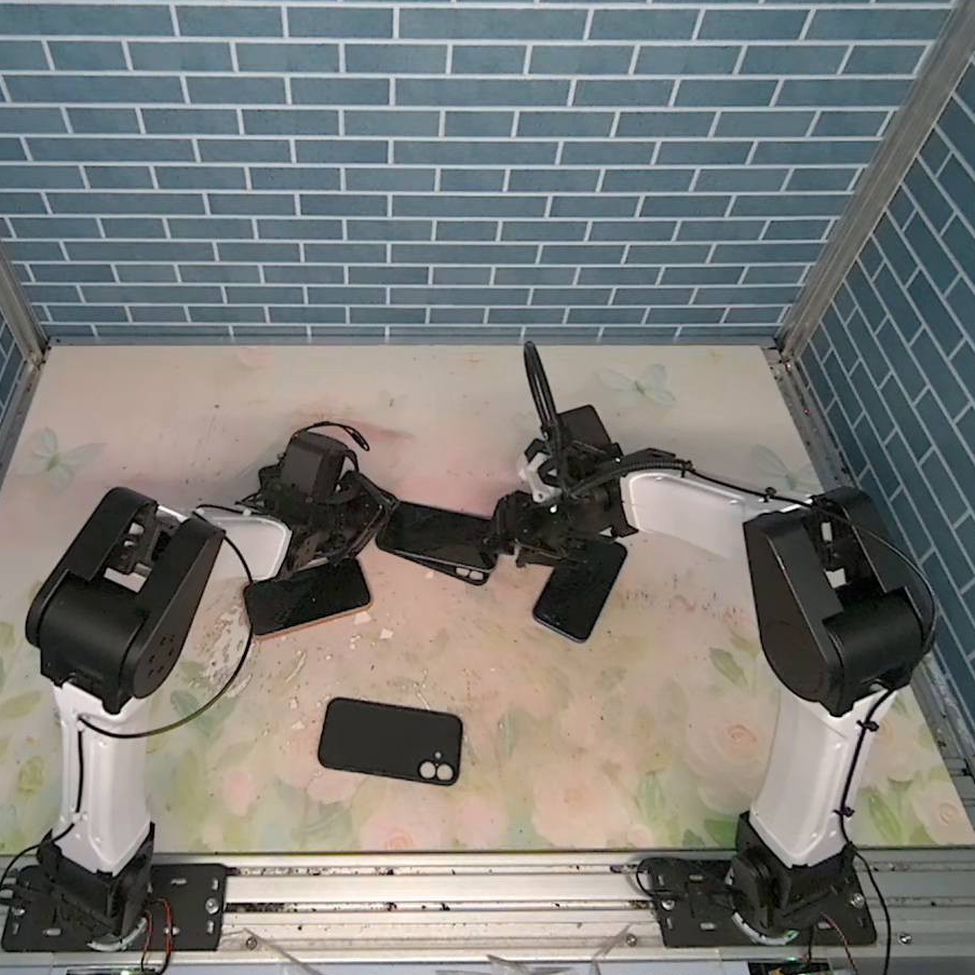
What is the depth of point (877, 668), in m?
0.528
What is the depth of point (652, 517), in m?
0.705
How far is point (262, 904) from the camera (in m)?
0.766
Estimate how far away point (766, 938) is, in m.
0.725
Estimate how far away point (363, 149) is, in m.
1.020
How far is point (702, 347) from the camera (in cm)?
126.9
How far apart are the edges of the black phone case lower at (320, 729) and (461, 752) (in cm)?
15.3
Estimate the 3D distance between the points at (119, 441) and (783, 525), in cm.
85.9
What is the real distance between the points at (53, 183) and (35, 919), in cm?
84.3
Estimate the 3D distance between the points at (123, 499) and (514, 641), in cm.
52.6
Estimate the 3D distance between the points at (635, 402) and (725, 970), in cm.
69.5
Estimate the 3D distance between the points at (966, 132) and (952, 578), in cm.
51.6
